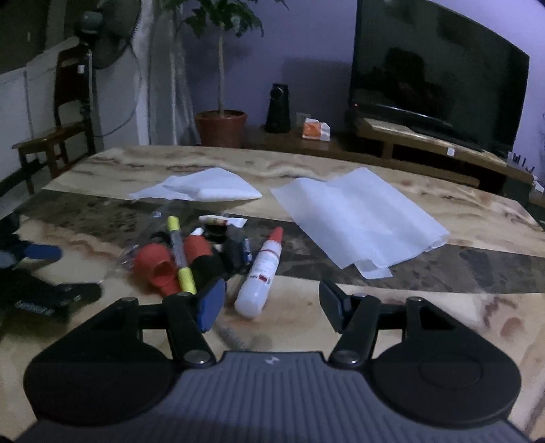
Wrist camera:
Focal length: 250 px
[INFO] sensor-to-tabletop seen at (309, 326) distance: 21 cm
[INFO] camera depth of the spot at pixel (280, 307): 23 cm
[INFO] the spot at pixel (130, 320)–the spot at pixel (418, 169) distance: 115 cm
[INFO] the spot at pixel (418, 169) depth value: 96 cm
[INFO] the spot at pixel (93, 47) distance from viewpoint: 70 cm
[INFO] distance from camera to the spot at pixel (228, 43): 120 cm
